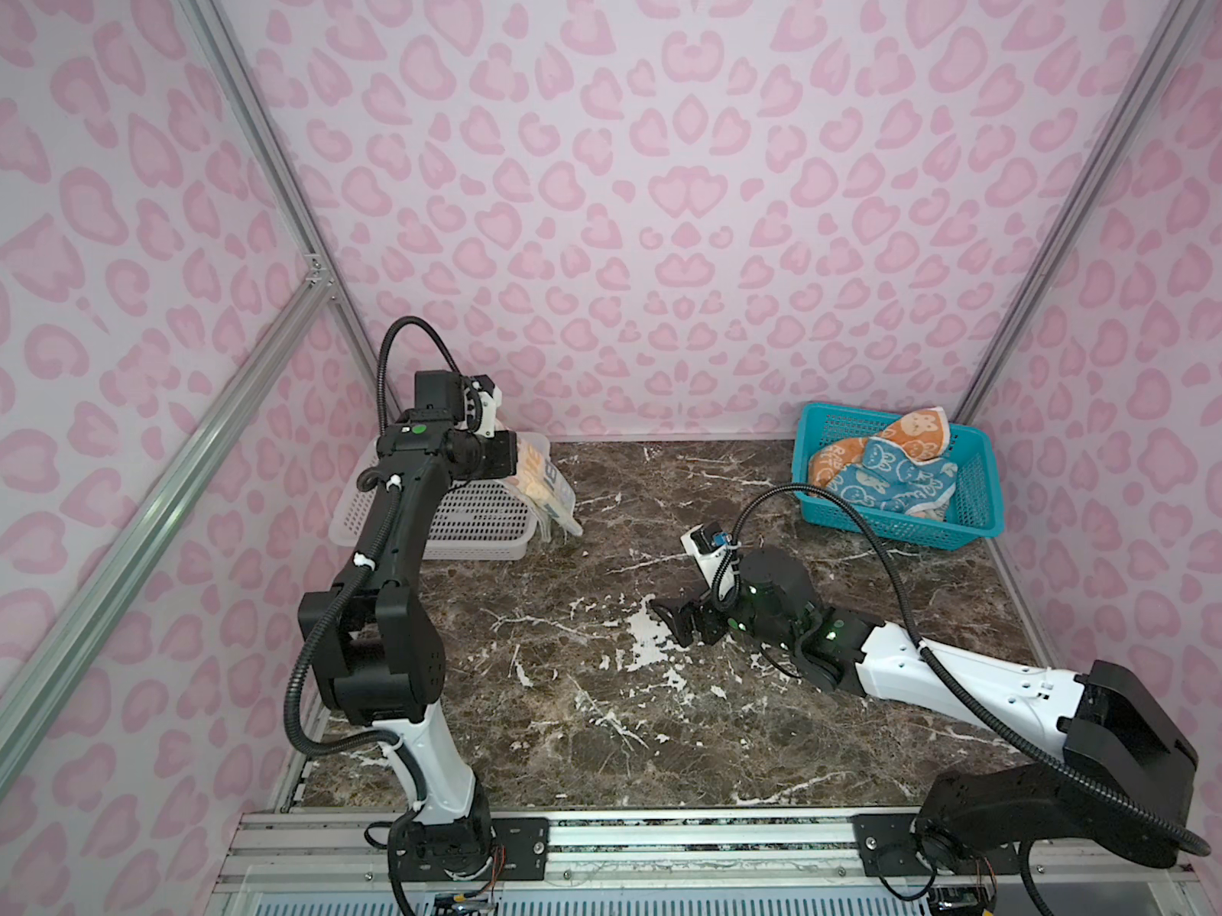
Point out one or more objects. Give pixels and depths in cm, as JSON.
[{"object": "orange patterned towel", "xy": [919, 435], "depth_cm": 109.1}]
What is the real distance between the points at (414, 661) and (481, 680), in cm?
43.7
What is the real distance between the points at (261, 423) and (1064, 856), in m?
1.251
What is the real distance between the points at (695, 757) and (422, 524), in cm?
52.2
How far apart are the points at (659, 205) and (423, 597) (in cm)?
76.5
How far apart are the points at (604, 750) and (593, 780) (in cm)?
4.2
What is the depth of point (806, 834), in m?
0.765
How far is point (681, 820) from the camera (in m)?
0.781
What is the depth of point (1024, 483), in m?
1.057
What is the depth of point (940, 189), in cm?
88.4
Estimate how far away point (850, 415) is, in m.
1.148
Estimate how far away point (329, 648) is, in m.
0.484
